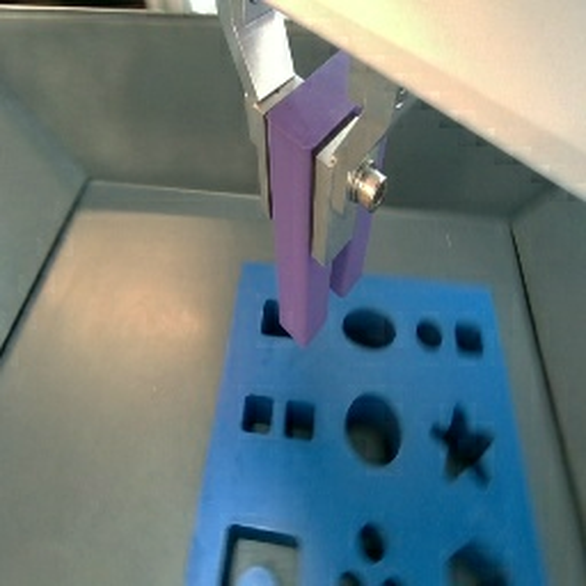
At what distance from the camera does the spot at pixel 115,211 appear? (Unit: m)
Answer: It's roughly 0.445 m from the lens.
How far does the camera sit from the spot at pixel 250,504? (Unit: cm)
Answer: Around 24.8 cm.
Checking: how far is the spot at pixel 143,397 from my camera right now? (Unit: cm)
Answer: Its depth is about 33.7 cm.
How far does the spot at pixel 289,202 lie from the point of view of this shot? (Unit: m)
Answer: 0.131 m or so.
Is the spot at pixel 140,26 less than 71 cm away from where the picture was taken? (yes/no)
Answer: yes
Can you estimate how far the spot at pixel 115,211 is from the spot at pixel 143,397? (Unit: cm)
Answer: Around 20.1 cm, point to point.
